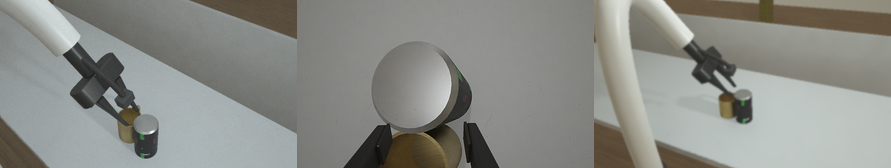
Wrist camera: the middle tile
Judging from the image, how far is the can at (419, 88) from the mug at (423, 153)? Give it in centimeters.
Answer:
About 14.4 centimetres, straight-line.
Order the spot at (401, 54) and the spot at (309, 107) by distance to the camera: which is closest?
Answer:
The spot at (401, 54).
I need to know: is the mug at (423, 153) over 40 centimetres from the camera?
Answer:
No.
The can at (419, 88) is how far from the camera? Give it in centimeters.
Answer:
Somewhere near 11.9 centimetres.
